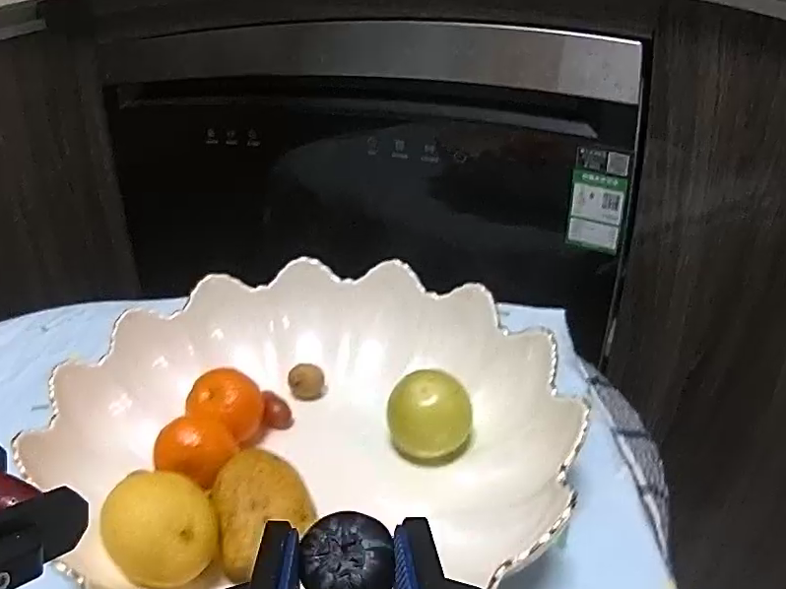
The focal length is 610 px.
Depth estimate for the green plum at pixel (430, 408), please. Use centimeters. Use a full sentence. The camera is separated from the green plum at pixel (430, 408) by 31.6 centimeters.
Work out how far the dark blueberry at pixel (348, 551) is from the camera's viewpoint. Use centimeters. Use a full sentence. The estimated depth of the dark blueberry at pixel (348, 551) from the camera is 11.6 centimeters.
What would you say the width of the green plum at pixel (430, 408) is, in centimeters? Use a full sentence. The width of the green plum at pixel (430, 408) is 4.5 centimeters.
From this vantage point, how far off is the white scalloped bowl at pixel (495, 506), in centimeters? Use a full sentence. Along the camera's viewing axis, the white scalloped bowl at pixel (495, 506) is 28.9 centimeters out.
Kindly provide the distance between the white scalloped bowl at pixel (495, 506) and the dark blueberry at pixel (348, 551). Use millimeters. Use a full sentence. The distance separating the white scalloped bowl at pixel (495, 506) and the dark blueberry at pixel (348, 551) is roughly 191 millimeters.
